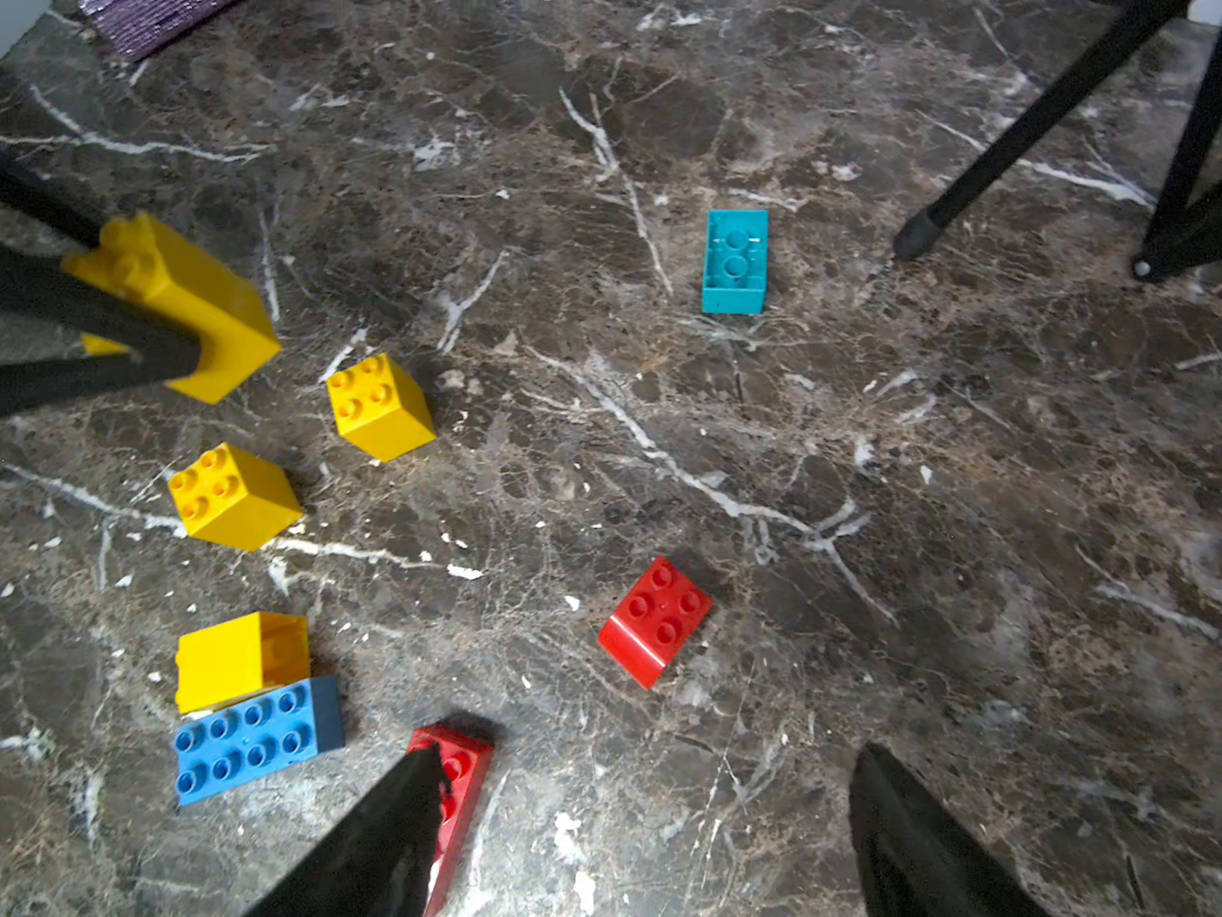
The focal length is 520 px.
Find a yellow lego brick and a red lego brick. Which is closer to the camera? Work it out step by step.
Yellow lego brick: at (145, 265), depth ≈ 15.0 cm
Red lego brick: at (661, 613), depth ≈ 23.1 cm
Comparison: 15.0 < 23.1
Closer: yellow lego brick
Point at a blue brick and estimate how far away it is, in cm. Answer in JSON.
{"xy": [284, 726], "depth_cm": 23.2}
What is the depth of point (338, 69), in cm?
37.5
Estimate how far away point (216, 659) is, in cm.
23.0
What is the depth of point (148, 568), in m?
0.28
